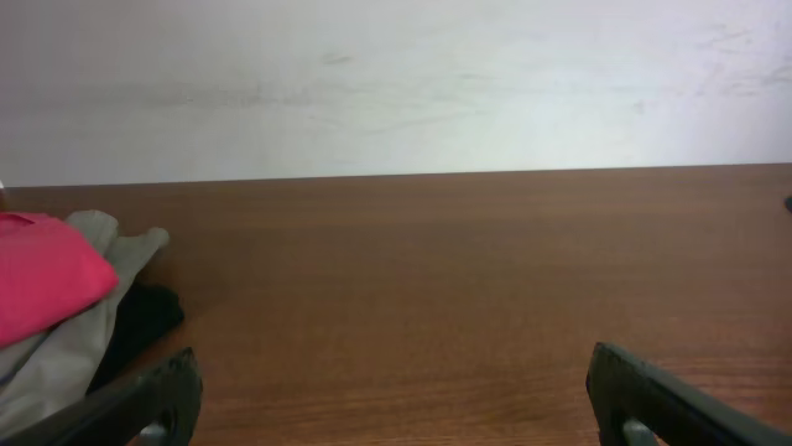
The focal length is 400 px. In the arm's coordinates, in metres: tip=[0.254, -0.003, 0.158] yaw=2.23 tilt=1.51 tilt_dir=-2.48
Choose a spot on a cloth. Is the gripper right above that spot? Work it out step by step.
Cloth: at (51, 382)
Where the gripper would land: below the picture
Error right in the picture ≈ -0.210 m
Error up in the picture ≈ 0.097 m
Picture right, in the arm's axes = (cos(yaw), sin(yaw)) = (cos(2.23), sin(2.23)) = (-0.612, 0.790)
Picture up, in the arm's axes = (-sin(yaw), cos(yaw)) = (-0.790, -0.612)
Move = error right × picture right + error up × picture up = -0.210 × (-0.612, 0.790) + 0.097 × (-0.790, -0.612) = (0.052, -0.225) m
Target = tip + move = (0.254, -0.003) + (0.052, -0.225) = (0.306, -0.228) m
Length of the move = √(0.052² + (-0.225)²) = 0.231 m
Lined up (within 0.02 m)? 0.231 ≥ 0.02, so no
